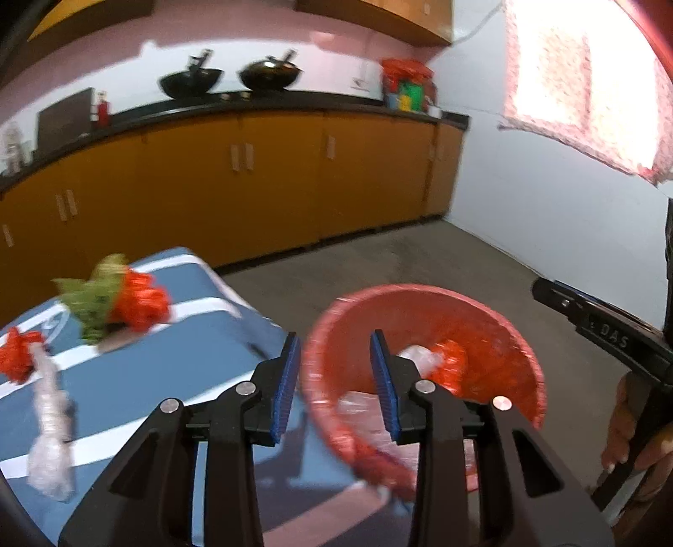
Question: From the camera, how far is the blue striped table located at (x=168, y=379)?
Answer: roughly 7.7 in

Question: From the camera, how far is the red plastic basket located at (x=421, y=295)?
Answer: roughly 13.8 in

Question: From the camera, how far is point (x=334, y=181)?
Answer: roughly 47.0 in

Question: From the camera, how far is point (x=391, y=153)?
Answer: roughly 50.3 in

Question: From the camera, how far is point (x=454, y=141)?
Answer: roughly 58.5 in

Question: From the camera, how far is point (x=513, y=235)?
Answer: roughly 56.8 in

